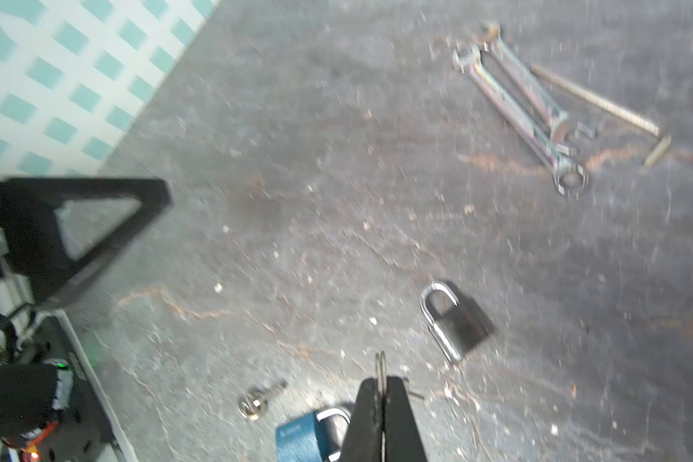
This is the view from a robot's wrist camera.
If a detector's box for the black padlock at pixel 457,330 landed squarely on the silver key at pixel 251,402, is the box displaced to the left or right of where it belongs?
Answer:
left
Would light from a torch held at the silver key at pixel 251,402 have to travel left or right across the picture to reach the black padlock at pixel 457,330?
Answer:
right
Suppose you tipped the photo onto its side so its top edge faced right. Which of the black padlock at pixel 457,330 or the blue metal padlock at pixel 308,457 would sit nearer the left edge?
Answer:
the blue metal padlock
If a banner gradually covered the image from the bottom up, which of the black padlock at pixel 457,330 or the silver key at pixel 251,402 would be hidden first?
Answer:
the silver key
